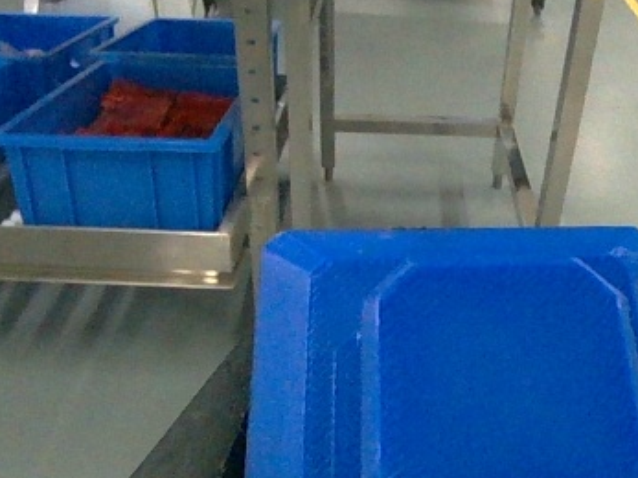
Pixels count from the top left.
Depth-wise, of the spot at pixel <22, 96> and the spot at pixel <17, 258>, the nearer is the spot at pixel <17, 258>.
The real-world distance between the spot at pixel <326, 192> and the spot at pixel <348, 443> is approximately 1.97 m.
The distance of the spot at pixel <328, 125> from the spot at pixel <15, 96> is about 0.74 m.
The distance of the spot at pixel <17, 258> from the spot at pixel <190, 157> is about 0.34 m.
